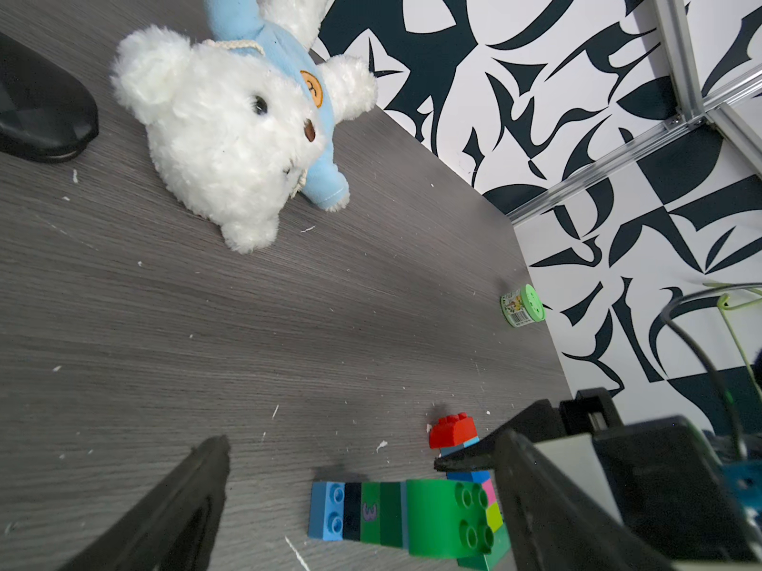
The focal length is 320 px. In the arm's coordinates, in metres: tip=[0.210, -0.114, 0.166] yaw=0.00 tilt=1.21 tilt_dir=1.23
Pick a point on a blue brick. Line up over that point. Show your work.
Blue brick: at (326, 498)
Where the gripper would land: (189, 485)
Gap right in the image ≈ 0.085 m
Gap up in the image ≈ -0.005 m
Image right, in the arm's axes = (cos(yaw), sin(yaw)) = (cos(0.00), sin(0.00)) = (1.000, 0.000)
Image up, in the arm's axes = (-sin(yaw), cos(yaw)) = (0.000, 1.000)
Move = gap right × image right + gap up × image up = 0.085 × (1.000, 0.000) + (-0.005) × (0.000, 1.000) = (0.085, -0.005) m
New position = tip + move = (0.210, -0.114) + (0.085, -0.005) = (0.295, -0.119) m
Length of the move = √(0.085² + (-0.005)²) = 0.085 m
Lined up already (within 0.02 m)? 0.085 ≥ 0.02, so no
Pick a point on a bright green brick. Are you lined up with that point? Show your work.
Bright green brick: at (450, 532)
Where the gripper would land: (189, 485)
Gap right in the image ≈ 0.099 m
Gap up in the image ≈ -0.021 m
Image right, in the arm's axes = (cos(yaw), sin(yaw)) = (cos(0.00), sin(0.00)) = (1.000, 0.000)
Image up, in the arm's axes = (-sin(yaw), cos(yaw)) = (0.000, 1.000)
Move = gap right × image right + gap up × image up = 0.099 × (1.000, 0.000) + (-0.021) × (0.000, 1.000) = (0.099, -0.021) m
New position = tip + move = (0.210, -0.114) + (0.099, -0.021) = (0.309, -0.135) m
Length of the move = √(0.099² + (-0.021)²) = 0.101 m
Lined up (within 0.02 m)? 0.101 ≥ 0.02, so no
